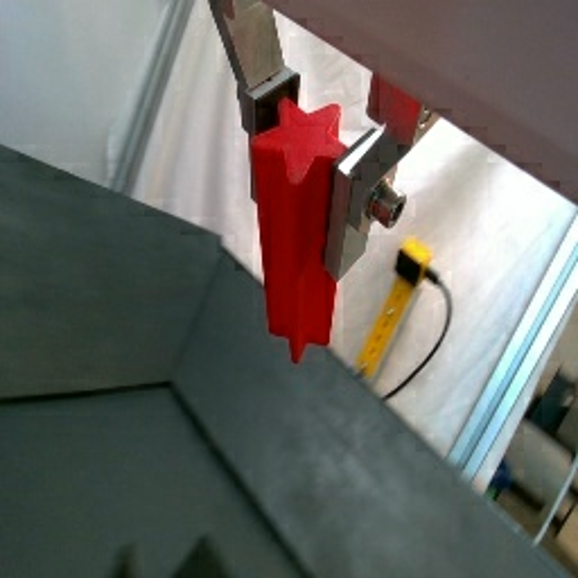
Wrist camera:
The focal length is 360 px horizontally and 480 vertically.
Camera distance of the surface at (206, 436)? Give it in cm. Roughly 49.2 cm.
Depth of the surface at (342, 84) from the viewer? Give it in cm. Roughly 69.5 cm.
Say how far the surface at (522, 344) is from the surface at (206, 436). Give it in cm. Roughly 46.7 cm.
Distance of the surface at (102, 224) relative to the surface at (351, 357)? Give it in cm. Roughly 42.8 cm.
